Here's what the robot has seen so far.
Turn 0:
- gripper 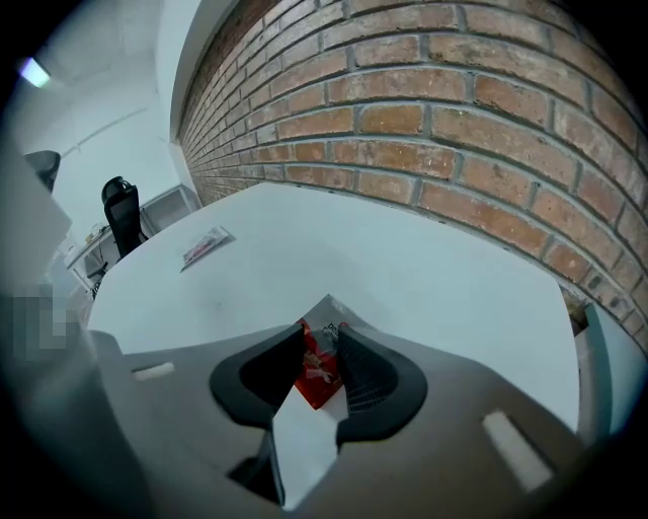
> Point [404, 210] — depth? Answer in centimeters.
25.9 centimeters.
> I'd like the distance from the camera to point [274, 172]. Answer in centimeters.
44.8 centimeters.
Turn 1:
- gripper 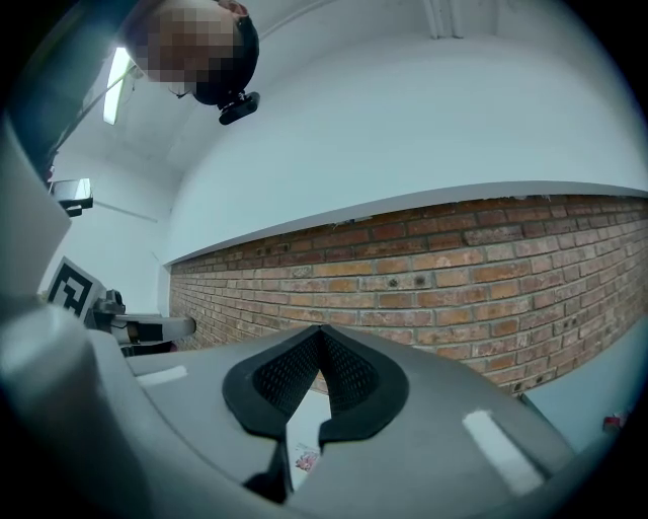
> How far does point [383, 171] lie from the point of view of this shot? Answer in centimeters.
38.2 centimeters.
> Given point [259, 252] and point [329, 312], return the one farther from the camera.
Point [259, 252].
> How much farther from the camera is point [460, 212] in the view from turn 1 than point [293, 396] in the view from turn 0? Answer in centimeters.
29.1 centimeters.
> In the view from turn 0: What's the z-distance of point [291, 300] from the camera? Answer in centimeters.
13.7 centimeters.
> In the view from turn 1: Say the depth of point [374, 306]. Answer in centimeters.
47.7 centimeters.
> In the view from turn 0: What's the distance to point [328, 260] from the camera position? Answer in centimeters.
17.3 centimeters.
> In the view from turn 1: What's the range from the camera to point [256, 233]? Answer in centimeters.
62.1 centimeters.
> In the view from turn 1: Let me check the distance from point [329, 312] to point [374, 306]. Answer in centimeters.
16.9 centimeters.
